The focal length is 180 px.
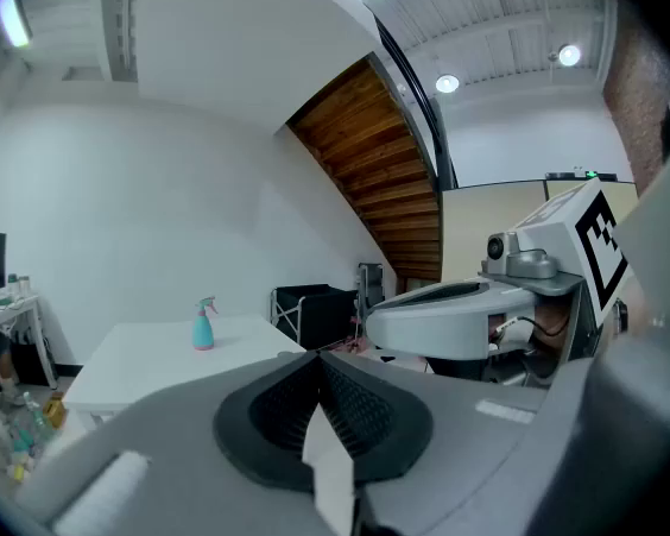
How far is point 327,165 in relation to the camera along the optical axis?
6.930ft

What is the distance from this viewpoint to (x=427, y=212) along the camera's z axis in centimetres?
210.6

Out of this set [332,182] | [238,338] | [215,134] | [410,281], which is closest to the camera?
[238,338]

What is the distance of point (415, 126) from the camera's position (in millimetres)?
1325

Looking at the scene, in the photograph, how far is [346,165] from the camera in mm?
2032

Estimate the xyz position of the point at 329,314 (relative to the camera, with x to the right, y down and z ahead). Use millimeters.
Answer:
(-47, 436, 1648)

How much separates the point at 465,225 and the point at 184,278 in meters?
2.329

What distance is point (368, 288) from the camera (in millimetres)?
2553

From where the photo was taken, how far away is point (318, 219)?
6.994 feet

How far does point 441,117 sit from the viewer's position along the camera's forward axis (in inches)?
64.95

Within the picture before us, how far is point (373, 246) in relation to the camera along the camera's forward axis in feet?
9.821

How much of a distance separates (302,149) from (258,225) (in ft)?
3.639

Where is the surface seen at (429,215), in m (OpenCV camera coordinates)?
(1.284, -0.699, 2.251)

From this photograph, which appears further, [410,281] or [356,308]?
[410,281]

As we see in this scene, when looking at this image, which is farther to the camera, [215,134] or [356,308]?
[356,308]

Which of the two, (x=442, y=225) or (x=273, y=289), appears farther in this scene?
(x=273, y=289)

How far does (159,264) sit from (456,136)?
3498 millimetres

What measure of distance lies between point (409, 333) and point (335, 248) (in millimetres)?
2274

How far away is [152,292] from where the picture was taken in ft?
3.260

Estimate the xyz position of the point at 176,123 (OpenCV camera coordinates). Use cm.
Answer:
(-132.6, -125.7, 91.9)

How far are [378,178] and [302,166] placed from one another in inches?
35.64

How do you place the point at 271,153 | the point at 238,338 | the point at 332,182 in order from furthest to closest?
the point at 332,182
the point at 271,153
the point at 238,338

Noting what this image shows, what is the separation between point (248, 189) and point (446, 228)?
5.954 ft
